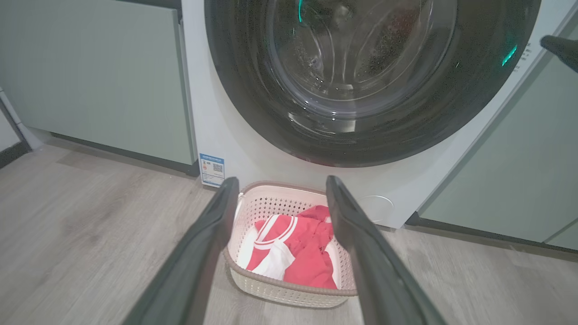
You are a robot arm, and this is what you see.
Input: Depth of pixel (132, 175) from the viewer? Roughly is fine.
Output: 0.72 m
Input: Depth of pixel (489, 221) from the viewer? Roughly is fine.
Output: 0.62 m
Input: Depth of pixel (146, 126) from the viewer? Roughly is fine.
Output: 0.59 m
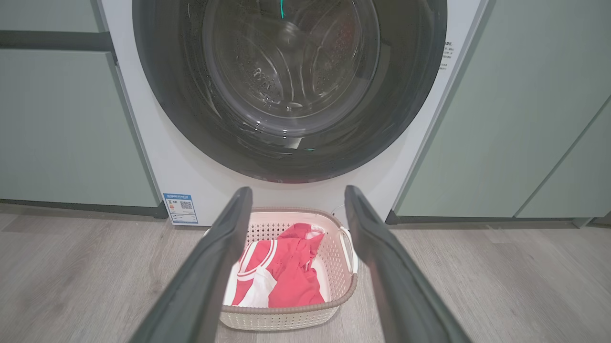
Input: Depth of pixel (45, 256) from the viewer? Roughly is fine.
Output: 0.59 m
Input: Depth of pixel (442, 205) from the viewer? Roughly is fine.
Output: 0.70 m
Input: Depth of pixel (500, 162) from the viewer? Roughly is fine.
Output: 0.62 m
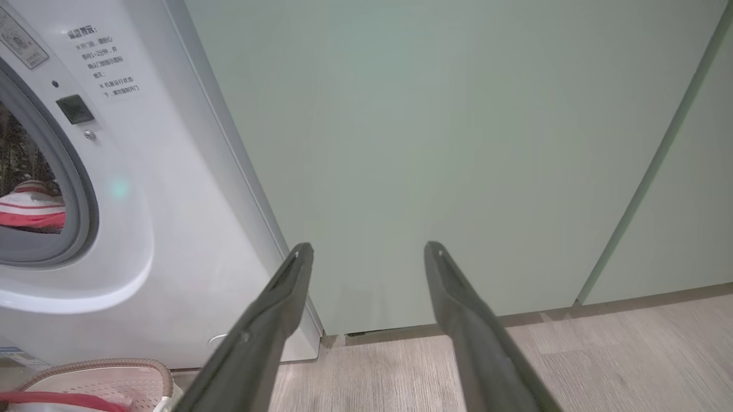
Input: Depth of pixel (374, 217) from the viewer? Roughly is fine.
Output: 0.33 m
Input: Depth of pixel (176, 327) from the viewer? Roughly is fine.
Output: 0.44 m
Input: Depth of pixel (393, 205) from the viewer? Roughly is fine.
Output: 0.32 m
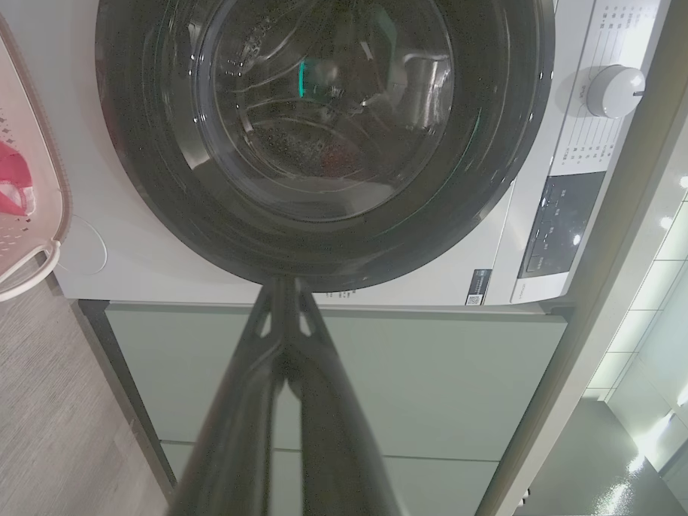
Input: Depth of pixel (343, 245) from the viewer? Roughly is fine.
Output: 0.53 m
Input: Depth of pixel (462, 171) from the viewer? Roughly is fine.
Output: 0.48 m
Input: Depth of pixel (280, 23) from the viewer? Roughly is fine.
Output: 0.45 m
